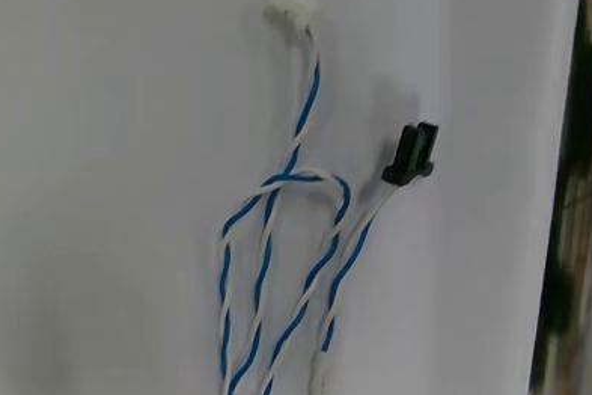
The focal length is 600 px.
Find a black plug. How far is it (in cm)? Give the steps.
Pixel: (415, 150)
Opposite edges: (400, 186), (430, 123)
Size in pixels = sqrt((430 - 400)**2 + (186 - 123)**2) = 70 px
Physical size ~ 1.3 cm
Depth = focal length * physical size / size in pixels = 600 * 1.3 / 70 = 11.1 cm
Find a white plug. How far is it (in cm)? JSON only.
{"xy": [286, 5], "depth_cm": 10.8}
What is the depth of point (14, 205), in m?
0.114
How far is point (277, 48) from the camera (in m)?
0.110
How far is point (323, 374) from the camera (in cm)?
12.8
